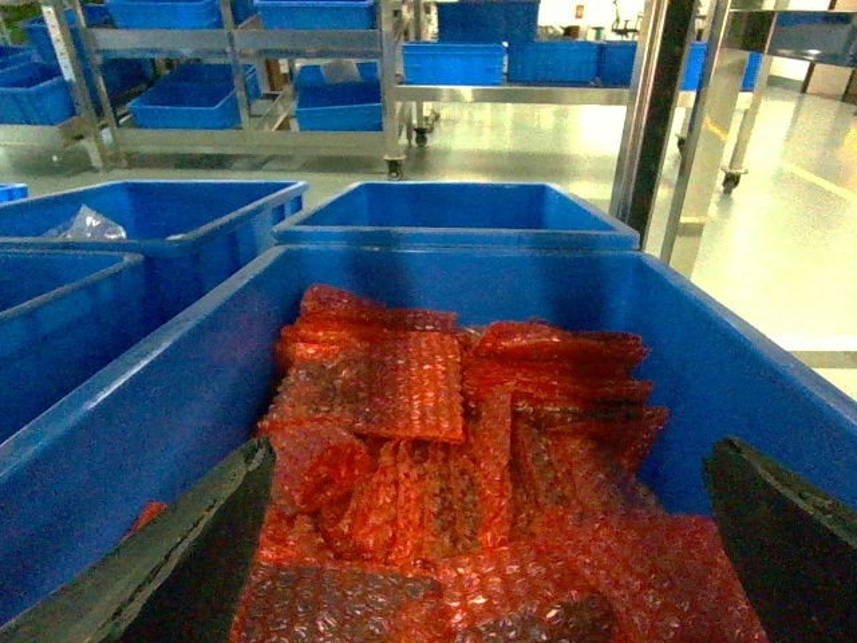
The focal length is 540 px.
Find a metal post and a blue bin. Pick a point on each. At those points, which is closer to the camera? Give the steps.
Metal post: pixel (644, 133), depth ≈ 70.3 cm
Blue bin: pixel (399, 215), depth ≈ 93.9 cm
Compare the depths: 70.3 < 93.9
Closer to the camera: metal post
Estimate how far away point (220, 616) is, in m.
0.081
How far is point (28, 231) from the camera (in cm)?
74.9
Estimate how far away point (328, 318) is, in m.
0.461
